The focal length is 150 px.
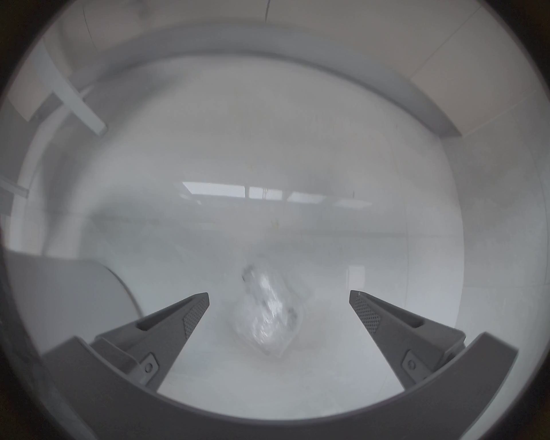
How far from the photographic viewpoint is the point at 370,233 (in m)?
0.21

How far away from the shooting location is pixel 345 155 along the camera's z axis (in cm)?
22.2

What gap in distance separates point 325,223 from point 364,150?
0.560ft

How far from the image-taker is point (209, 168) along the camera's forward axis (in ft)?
0.57

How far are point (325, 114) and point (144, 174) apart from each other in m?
0.32

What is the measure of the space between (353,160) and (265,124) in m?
0.15

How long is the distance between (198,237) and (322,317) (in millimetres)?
185

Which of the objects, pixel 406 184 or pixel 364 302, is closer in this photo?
pixel 364 302

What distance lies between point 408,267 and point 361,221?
0.498 ft

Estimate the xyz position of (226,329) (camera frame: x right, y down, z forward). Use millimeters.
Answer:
(-59, 129, 146)

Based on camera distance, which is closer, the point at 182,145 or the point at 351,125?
the point at 182,145

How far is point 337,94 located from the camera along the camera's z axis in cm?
25.9

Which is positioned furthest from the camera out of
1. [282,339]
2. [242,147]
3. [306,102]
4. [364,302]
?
[306,102]

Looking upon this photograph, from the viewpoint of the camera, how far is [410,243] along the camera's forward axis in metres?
0.23

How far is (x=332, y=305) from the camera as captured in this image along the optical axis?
175 mm

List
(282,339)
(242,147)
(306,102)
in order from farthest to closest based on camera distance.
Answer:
(306,102) → (242,147) → (282,339)

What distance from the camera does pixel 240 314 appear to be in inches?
5.99

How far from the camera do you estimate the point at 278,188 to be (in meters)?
0.19

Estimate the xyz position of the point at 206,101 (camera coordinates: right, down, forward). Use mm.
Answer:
(-118, -201, 193)

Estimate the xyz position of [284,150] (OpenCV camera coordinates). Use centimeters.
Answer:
(1.2, -10.0, 20.1)

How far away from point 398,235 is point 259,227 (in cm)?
24.4

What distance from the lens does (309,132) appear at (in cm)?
21.6

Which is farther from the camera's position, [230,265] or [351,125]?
[351,125]
